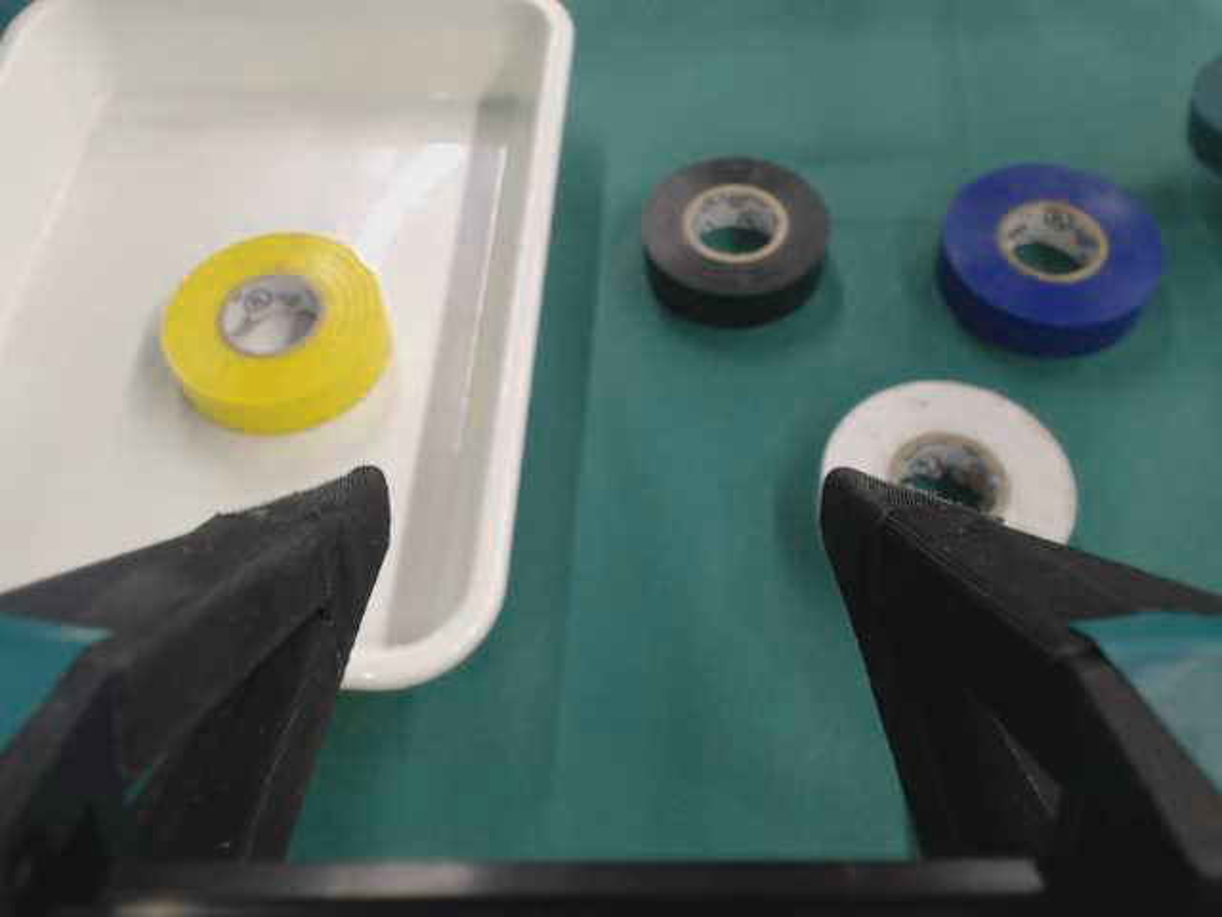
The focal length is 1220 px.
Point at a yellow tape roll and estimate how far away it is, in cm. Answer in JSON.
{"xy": [273, 329], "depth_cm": 42.9}
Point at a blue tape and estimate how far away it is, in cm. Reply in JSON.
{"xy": [1024, 310], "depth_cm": 41.0}
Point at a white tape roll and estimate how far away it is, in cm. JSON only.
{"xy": [951, 440], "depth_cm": 38.4}
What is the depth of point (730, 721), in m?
0.355
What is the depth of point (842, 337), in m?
0.429
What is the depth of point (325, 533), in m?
0.137
